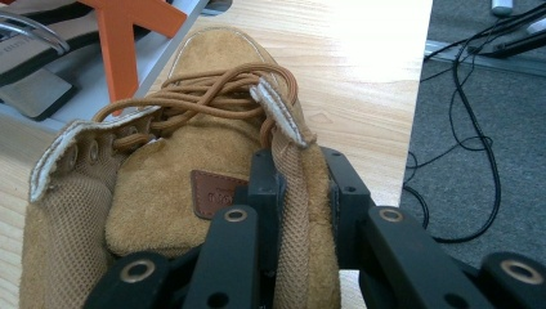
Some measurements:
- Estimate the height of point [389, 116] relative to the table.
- 0 millimeters.
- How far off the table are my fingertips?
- 113 millimeters.
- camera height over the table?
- 217 millimeters.
